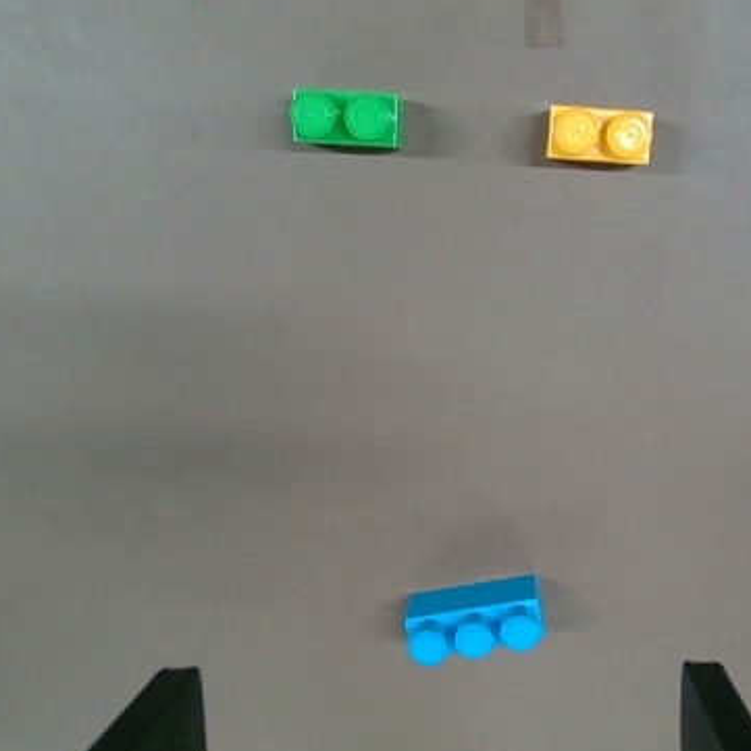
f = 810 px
jaw tip to the green brick near <335, 117> distance: 15.3 in
depth of the block near <471, 620>: 21.9 in
